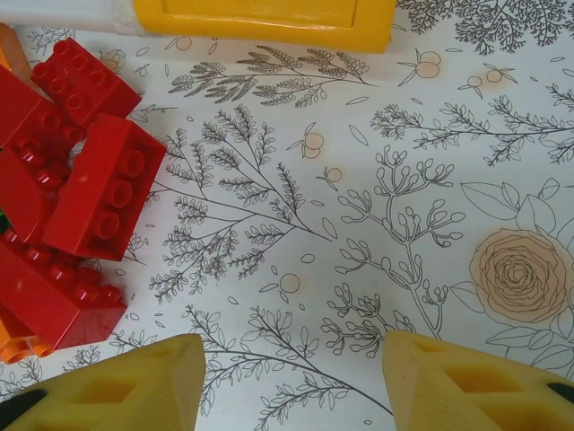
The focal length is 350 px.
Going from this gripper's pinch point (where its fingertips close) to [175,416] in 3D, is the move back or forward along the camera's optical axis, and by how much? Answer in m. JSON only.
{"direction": "back", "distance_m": 0.021}

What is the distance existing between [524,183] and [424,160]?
0.04 m

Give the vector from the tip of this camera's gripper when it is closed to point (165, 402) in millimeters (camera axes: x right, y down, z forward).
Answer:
(-25, 1, -26)

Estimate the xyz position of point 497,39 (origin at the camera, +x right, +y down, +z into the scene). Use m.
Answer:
(0.101, -0.085, 0.169)

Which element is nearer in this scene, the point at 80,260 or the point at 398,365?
the point at 398,365

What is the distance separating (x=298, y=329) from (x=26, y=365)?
139mm

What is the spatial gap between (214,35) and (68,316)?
0.463ft

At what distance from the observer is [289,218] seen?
0.548 feet

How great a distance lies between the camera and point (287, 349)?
0.505 feet

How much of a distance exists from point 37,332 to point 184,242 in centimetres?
6.9

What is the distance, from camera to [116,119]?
157mm

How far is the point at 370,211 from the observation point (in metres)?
0.16

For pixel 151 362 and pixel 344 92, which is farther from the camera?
pixel 344 92

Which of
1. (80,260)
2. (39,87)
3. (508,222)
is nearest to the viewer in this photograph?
(508,222)

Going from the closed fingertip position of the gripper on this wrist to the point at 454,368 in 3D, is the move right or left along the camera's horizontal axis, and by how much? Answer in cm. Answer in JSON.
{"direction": "right", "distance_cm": 3.2}

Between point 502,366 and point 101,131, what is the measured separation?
6.68 inches

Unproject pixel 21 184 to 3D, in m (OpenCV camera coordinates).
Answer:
(-0.123, -0.014, 0.160)

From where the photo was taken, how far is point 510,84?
16.3 centimetres

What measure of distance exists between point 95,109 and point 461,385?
0.632 feet

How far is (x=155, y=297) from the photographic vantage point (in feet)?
0.56

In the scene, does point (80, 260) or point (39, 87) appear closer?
point (80, 260)

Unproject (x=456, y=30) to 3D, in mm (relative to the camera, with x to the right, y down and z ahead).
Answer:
(84, -92, 173)

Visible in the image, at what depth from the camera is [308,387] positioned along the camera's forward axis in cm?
14.9

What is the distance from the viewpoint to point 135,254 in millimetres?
176

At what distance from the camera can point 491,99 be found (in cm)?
16.3

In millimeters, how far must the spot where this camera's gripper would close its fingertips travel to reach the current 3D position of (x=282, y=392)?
70

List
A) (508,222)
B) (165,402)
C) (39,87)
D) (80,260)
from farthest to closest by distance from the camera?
1. (39,87)
2. (80,260)
3. (508,222)
4. (165,402)
